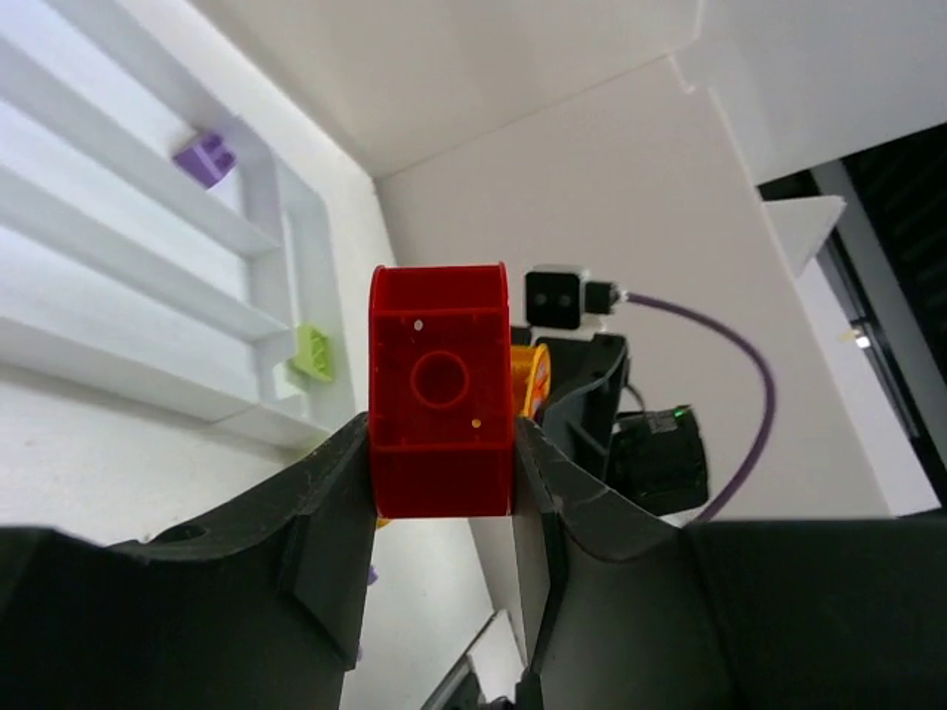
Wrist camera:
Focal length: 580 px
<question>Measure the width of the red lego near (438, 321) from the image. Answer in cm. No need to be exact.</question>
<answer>3</answer>
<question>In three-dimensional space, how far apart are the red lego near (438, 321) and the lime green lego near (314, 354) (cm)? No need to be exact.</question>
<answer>40</answer>
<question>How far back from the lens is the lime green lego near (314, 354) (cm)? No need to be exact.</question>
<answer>51</answer>
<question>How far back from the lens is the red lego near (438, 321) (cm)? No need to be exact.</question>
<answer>13</answer>
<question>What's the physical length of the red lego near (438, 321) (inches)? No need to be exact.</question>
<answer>2</answer>
